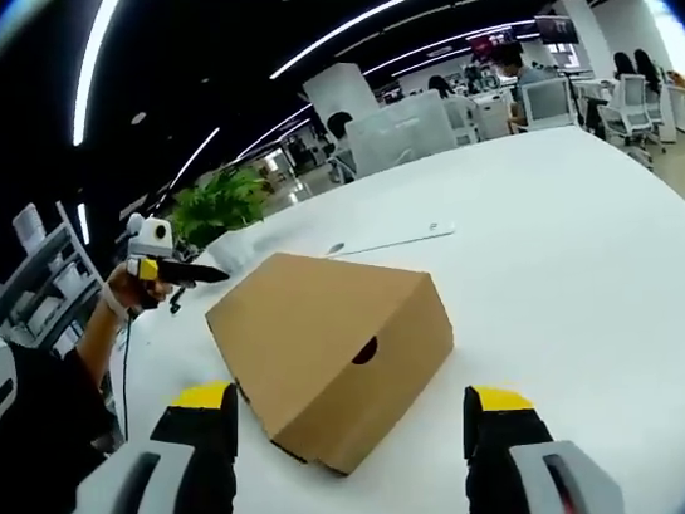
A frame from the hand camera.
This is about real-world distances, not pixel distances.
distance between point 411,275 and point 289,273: 0.169 meters
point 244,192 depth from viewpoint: 0.780 meters
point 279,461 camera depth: 0.191 meters
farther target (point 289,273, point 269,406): Point 289,273
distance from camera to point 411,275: 0.192 meters
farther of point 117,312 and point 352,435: Point 117,312
